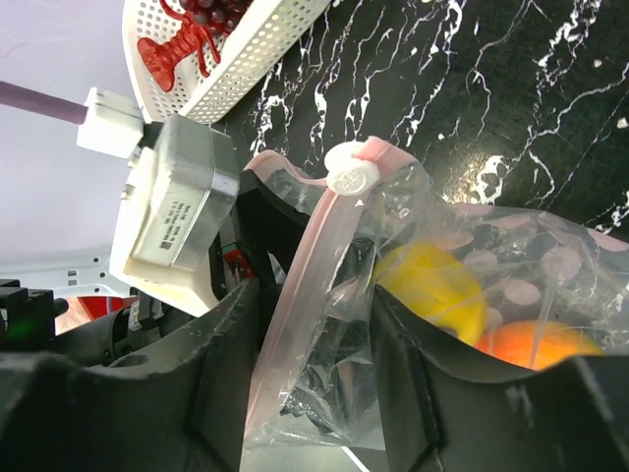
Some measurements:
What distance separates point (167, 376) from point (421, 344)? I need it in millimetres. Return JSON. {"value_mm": 54}
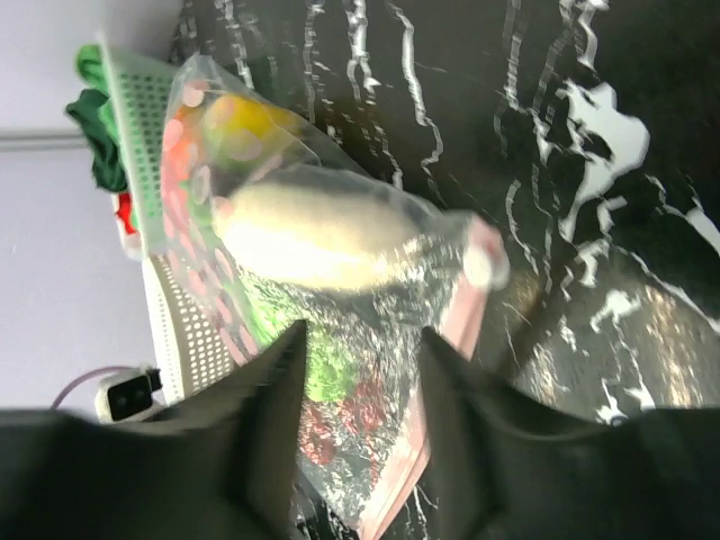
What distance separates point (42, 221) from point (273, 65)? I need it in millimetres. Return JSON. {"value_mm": 680}
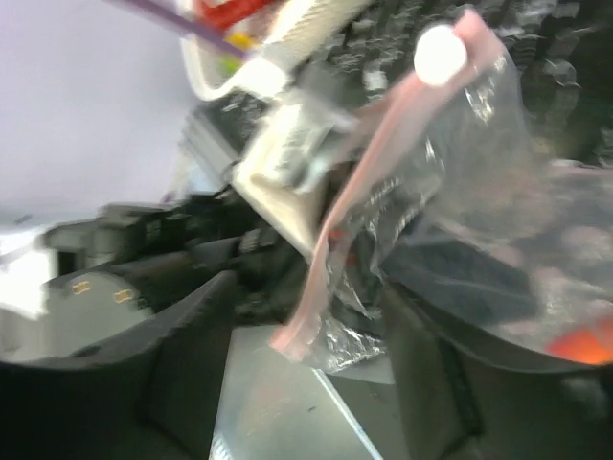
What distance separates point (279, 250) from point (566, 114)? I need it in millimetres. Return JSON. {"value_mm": 253}
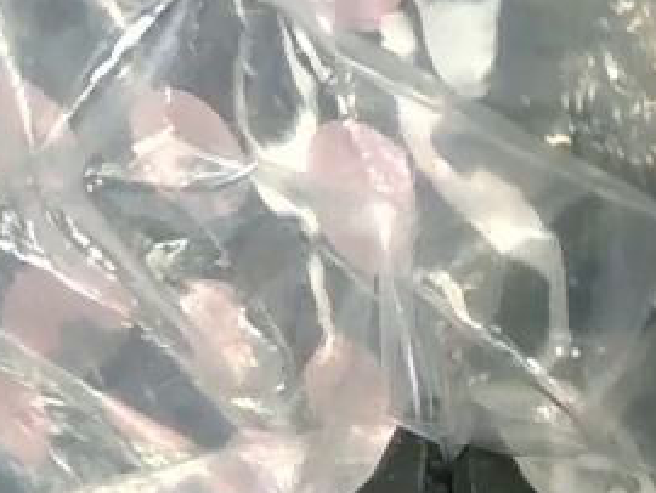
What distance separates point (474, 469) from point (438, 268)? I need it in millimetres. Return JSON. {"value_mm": 31}
